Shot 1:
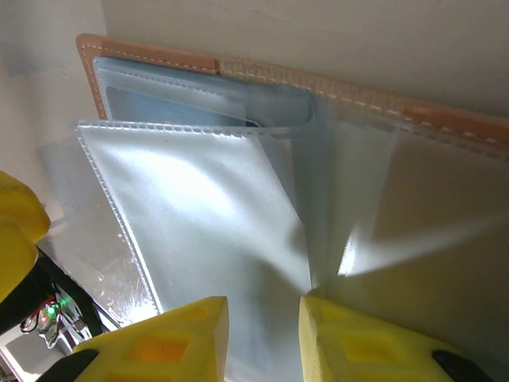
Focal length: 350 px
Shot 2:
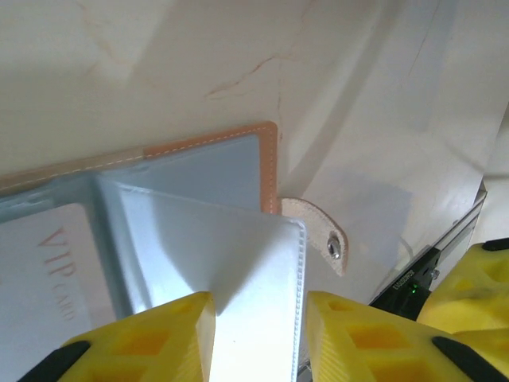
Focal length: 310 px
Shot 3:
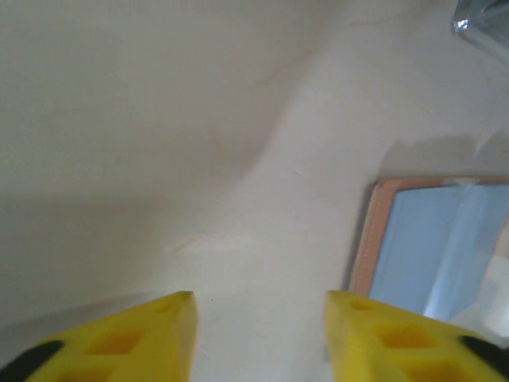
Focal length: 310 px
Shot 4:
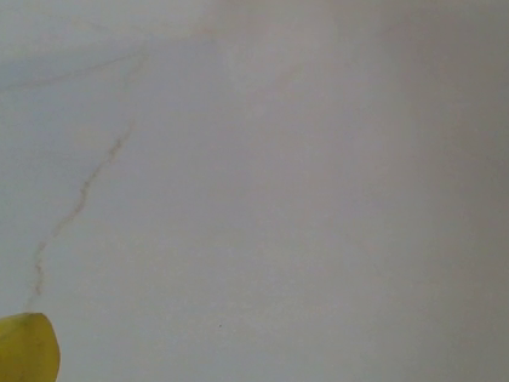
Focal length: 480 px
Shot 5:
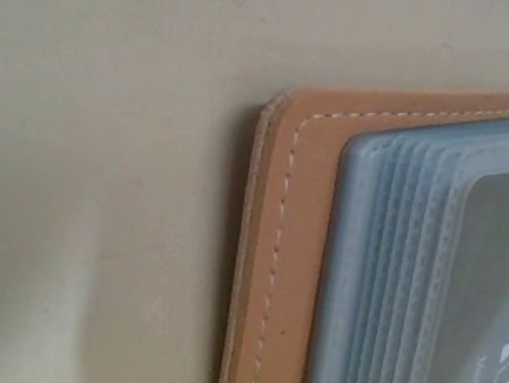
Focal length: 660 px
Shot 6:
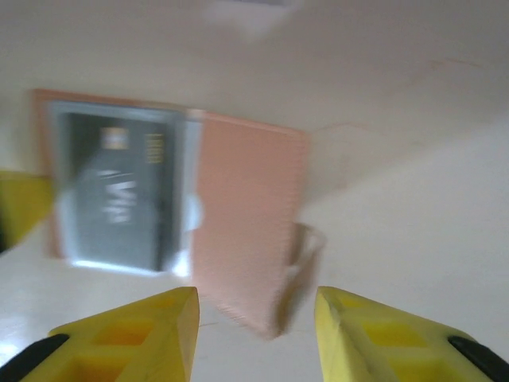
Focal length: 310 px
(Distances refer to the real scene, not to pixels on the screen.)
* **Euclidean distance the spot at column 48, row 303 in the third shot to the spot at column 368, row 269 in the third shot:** 5 inches
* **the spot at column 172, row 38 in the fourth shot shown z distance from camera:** 11 inches
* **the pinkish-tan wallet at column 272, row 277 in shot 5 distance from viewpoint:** 3 inches
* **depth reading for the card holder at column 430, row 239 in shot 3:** 7 inches
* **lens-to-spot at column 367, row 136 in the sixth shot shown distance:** 7 inches
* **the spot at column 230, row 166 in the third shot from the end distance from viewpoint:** 9 inches
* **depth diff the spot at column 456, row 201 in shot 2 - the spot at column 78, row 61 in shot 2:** 13 inches
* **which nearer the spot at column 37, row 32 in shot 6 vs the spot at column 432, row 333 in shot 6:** The spot at column 432, row 333 in shot 6
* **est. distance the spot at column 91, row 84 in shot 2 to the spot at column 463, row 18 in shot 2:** 11 inches
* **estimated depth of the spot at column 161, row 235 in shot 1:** 4 inches
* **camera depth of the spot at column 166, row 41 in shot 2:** 4 inches
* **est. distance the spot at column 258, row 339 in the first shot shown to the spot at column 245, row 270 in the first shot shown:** 1 inch
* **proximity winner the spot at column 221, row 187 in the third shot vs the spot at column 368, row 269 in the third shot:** The spot at column 221, row 187 in the third shot
